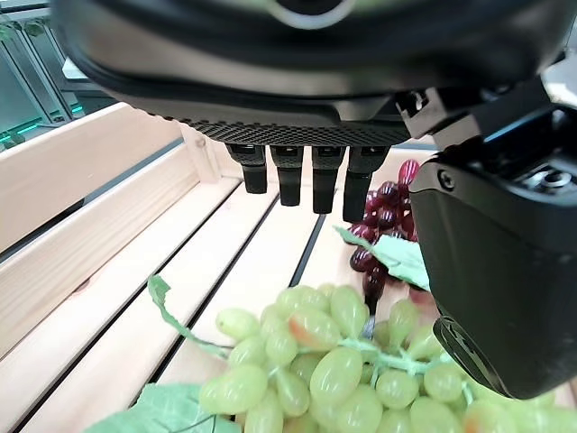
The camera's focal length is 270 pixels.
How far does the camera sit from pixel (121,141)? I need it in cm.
31 cm.
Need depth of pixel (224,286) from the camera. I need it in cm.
26 cm.
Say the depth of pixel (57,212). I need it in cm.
26 cm.
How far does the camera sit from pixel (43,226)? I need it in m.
0.25 m.
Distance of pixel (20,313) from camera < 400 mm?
Yes.
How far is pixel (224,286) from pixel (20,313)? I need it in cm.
17 cm.
